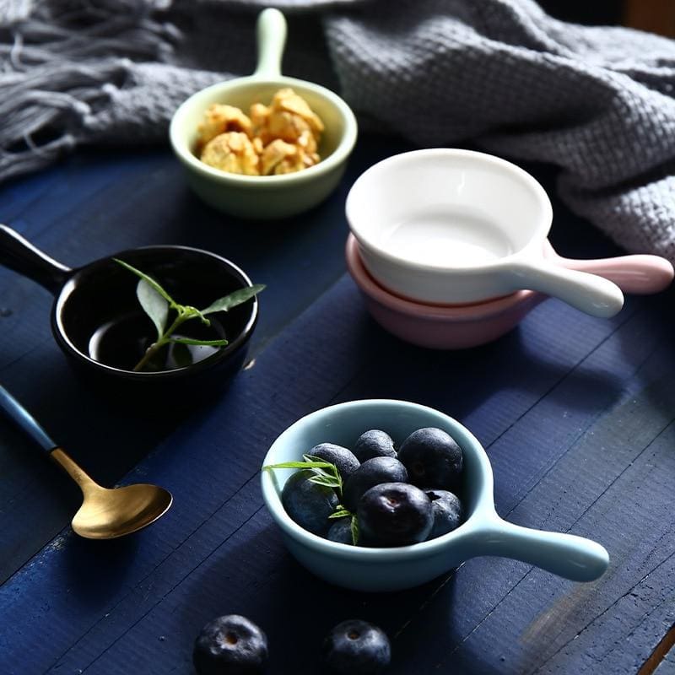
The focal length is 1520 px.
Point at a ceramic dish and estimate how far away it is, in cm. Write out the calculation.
Position in the image: (429, 552)
Edge pixels: (264, 461), (603, 569)
Size in pixels = sqrt((603 - 264)^2 + (569 - 461)^2) = 356 px
Physical size ≈ 10.7 cm
Depth = focal length * physical size / size in pixels = 1520 * 10.7 / 356 = 45.7 cm
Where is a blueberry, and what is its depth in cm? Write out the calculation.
Position in the image: (394, 515)
Edge pixels: (357, 516), (431, 513)
Size in pixels = sqrt((431 - 357)^2 + (516 - 513)^2) = 74 px
Physical size ≈ 2.2 cm
Depth = focal length * physical size / size in pixels = 1520 * 2.2 / 74 = 45.2 cm
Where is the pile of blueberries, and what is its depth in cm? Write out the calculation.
Position in the image: (380, 489)
Edge pixels: (284, 504), (460, 477)
Size in pixels = sqrt((460 - 284)^2 + (504 - 477)^2) = 178 px
Physical size ≈ 5.4 cm
Depth = focal length * physical size / size in pixels = 1520 * 5.4 / 178 = 46.1 cm
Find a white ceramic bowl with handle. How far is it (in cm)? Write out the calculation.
Position in the image: (462, 231)
Edge pixels: (351, 191), (622, 294)
Size in pixels = sqrt((622 - 351)^2 + (294 - 191)^2) = 290 px
Physical size ≈ 10.7 cm
Depth = focal length * physical size / size in pixels = 1520 * 10.7 / 290 = 56.1 cm
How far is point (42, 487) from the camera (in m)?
0.507
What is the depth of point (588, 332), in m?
0.562
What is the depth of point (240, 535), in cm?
49.3
